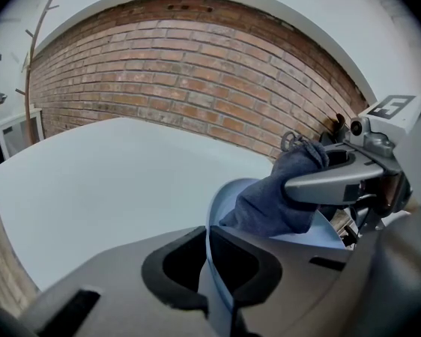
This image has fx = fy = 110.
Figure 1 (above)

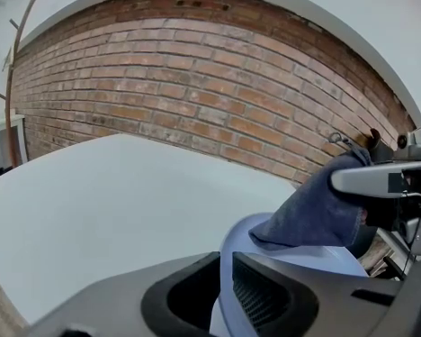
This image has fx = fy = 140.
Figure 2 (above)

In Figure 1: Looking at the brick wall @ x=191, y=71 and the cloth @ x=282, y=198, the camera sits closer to the cloth.
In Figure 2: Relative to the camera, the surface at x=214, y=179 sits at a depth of 392 mm.
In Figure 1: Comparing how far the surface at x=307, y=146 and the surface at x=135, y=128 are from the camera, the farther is the surface at x=135, y=128.
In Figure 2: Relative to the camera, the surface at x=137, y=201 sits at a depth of 233 mm.
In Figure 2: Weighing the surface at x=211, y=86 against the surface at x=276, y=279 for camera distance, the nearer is the surface at x=276, y=279.
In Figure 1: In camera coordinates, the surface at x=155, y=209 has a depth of 147 mm.
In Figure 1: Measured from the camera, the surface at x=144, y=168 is 213 mm away.
